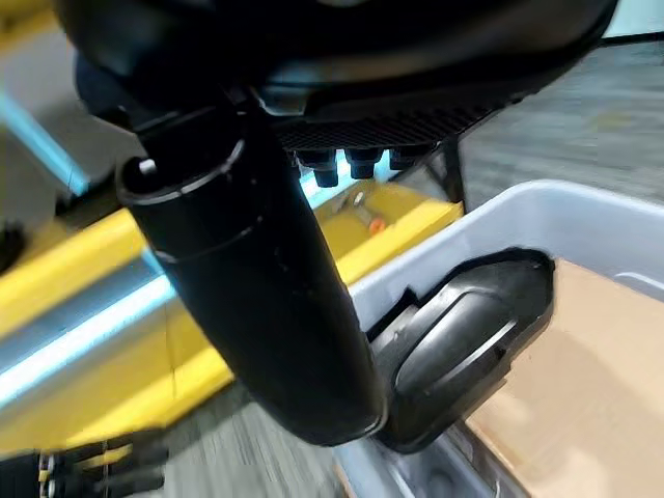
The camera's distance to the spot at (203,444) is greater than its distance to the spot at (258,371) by 759 millimetres.
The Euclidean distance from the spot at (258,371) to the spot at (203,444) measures 946 millimetres.
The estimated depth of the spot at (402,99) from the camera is 55 millimetres.
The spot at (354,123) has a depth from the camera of 69 millimetres.
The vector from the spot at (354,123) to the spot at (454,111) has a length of 21 millimetres.
